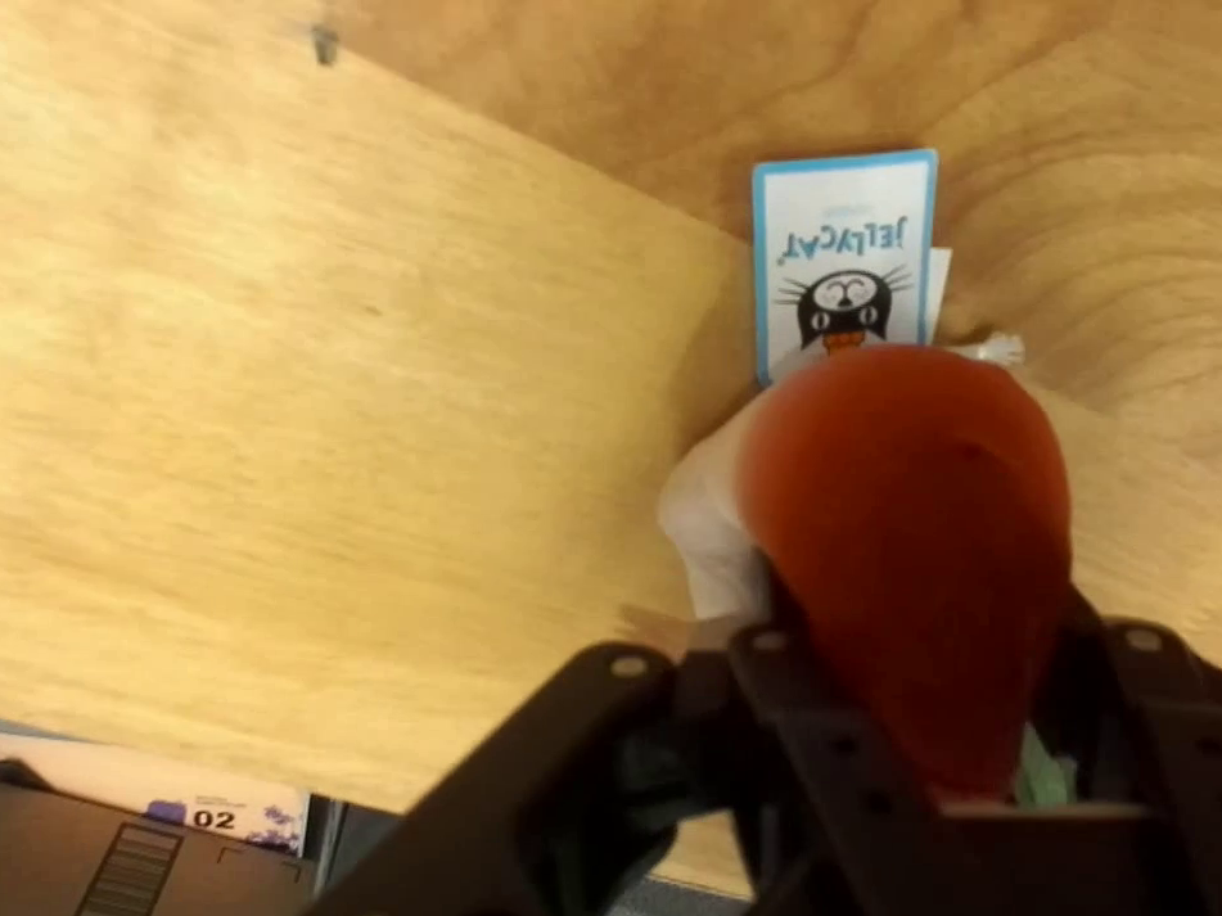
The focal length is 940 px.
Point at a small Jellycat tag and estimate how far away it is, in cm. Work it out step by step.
Position in the image: (850, 233)
Endpoints: (754, 270), (932, 264)
Span in pixels = √((932 - 754)² + (270 - 264)²) = 178 px
Actual span ≈ 3.2 cm
Depth = focal length · actual span / span in pixels = 940 · 3.2 / 178 = 16.9 cm
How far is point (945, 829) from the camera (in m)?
0.084
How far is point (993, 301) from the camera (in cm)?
17.7
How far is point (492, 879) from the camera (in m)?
0.085
